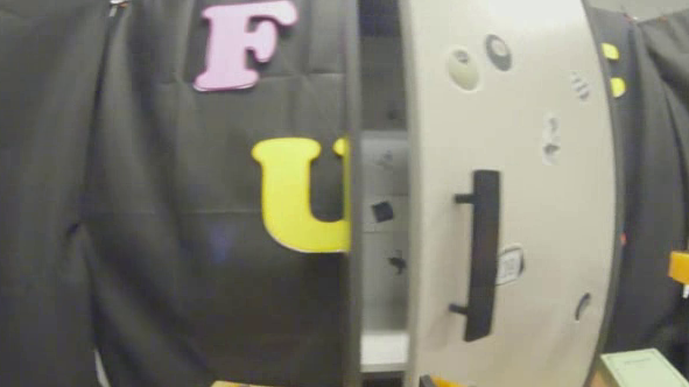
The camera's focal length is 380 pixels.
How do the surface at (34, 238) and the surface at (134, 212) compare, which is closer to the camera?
The surface at (34, 238)
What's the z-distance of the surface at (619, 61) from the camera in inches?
39.8 in
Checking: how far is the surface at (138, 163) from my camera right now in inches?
36.3 in
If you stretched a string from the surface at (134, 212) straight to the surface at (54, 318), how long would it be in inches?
16.7 in
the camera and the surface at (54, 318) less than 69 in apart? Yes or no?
Yes
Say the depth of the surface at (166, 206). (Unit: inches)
36.2 in
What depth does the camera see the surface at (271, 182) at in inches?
36.6 in
